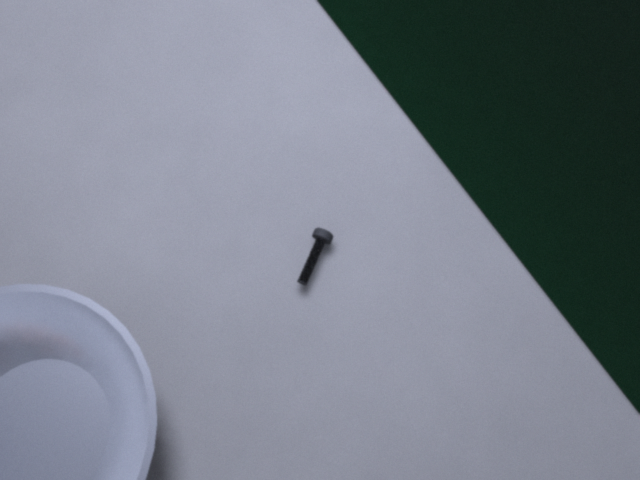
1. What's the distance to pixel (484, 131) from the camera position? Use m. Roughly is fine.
0.57 metres
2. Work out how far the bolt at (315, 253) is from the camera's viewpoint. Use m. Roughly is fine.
0.27 metres
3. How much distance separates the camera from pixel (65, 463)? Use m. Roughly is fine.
0.25 metres
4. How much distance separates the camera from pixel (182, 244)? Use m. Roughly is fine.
0.28 metres
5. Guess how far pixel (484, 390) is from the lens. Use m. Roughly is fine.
0.26 metres
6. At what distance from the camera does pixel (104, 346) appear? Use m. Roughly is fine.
0.25 metres
